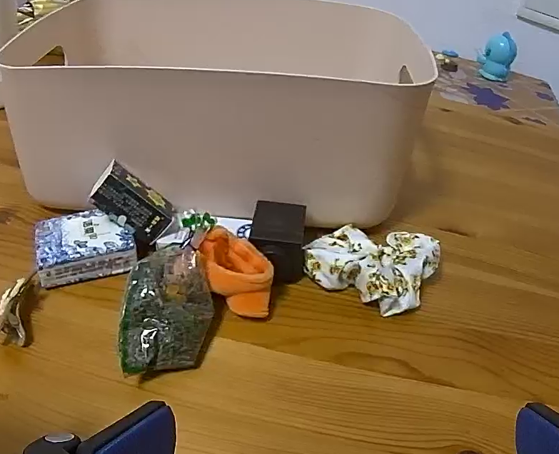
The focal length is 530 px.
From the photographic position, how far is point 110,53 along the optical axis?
48.0cm

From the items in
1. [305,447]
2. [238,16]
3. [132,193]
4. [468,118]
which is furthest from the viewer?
[468,118]

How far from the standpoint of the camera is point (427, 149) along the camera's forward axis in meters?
0.490

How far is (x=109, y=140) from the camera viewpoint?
31.9 cm

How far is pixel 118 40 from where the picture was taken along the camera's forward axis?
0.473m

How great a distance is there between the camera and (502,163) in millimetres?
486

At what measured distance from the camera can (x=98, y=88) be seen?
29.6 centimetres

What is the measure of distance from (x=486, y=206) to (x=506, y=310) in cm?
12.4

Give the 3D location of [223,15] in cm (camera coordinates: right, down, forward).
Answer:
(-5.6, -19.5, 46.4)

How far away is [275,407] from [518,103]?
0.546m

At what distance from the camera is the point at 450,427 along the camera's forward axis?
0.814ft

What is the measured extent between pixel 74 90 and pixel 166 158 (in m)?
0.073

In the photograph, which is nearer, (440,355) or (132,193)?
(440,355)

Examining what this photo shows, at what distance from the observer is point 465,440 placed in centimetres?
24.2

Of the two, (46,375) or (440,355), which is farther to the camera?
(440,355)

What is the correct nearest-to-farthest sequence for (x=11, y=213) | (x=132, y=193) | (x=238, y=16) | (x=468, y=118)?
(x=132, y=193) < (x=11, y=213) < (x=238, y=16) < (x=468, y=118)

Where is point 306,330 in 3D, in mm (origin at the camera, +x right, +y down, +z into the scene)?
(15, 59, 299)

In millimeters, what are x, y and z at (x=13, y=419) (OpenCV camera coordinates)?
(-140, 93, 237)

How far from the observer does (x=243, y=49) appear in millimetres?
480

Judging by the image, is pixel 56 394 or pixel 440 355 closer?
pixel 56 394

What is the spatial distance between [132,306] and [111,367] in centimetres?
4.0

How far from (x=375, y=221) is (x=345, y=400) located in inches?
5.61

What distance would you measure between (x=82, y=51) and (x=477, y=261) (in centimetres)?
38.5
